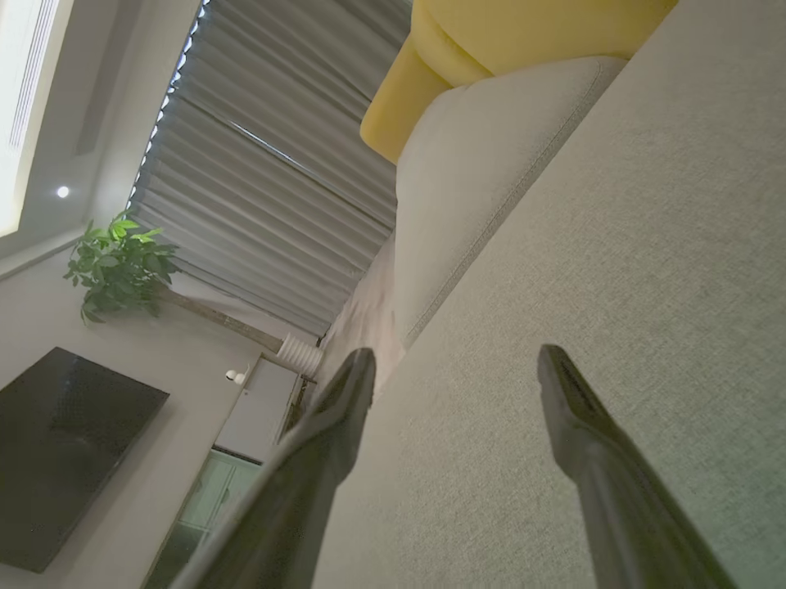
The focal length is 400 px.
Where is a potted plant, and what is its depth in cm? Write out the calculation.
Pixel: (119, 266)
Edge pixels: (115, 216), (126, 313)
Span in the image = sqrt((126 - 115)**2 + (313 - 216)**2) = 98 px
Actual span ~ 74.0 cm
Distance from the camera = focal length * actual span / span in the image = 400 * 74.0 / 98 = 302.0 cm
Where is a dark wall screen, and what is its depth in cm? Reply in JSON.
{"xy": [33, 458], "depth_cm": 191.1}
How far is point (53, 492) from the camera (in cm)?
186.3
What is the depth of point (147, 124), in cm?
309.4
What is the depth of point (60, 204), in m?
2.973
